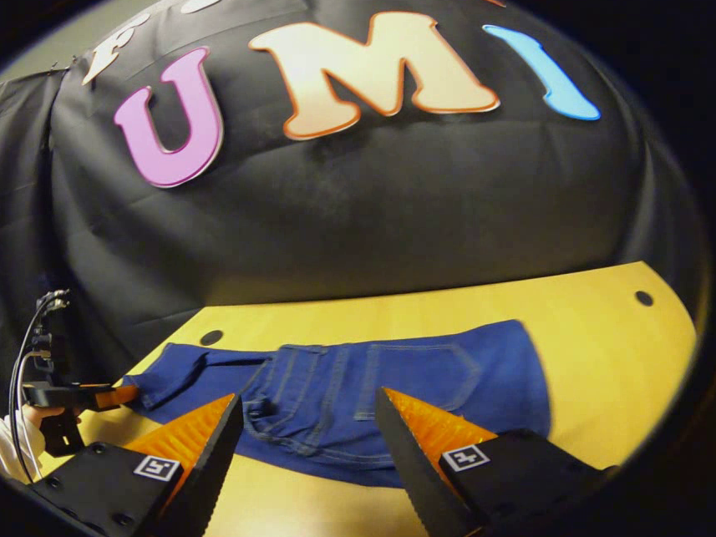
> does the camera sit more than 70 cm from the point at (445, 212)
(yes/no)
no
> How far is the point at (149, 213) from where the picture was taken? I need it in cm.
45.5
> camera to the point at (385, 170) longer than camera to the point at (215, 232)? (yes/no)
no
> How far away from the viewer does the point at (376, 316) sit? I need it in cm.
47.7
